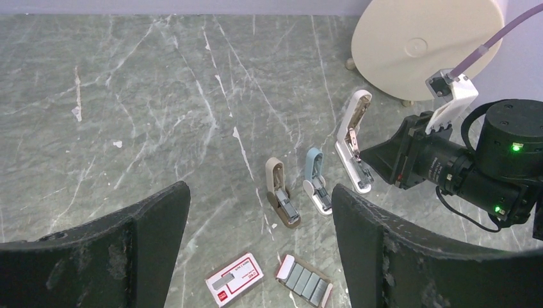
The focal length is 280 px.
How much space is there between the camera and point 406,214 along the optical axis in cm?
48.9

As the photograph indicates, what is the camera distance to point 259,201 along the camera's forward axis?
0.425 m

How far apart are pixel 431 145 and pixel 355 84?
0.296 m

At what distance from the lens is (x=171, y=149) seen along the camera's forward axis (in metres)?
0.423

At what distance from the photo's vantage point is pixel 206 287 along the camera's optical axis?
1.164 ft

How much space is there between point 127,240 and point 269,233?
1.110ft

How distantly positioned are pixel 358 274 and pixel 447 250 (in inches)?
1.81

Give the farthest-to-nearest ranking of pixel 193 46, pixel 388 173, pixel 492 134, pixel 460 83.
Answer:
pixel 193 46
pixel 388 173
pixel 460 83
pixel 492 134

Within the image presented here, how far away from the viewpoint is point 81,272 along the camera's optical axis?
65mm

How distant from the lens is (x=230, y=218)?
15.84 inches

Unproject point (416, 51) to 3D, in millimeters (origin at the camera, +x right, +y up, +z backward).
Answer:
(264, 189, -496)

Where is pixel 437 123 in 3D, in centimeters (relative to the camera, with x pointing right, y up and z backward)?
(20.3, 3.9, -33.3)

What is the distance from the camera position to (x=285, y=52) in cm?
58.5

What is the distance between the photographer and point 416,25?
0.466m

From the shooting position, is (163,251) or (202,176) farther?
(202,176)

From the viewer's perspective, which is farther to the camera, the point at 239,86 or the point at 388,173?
the point at 239,86

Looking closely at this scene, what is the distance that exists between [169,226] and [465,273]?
106mm
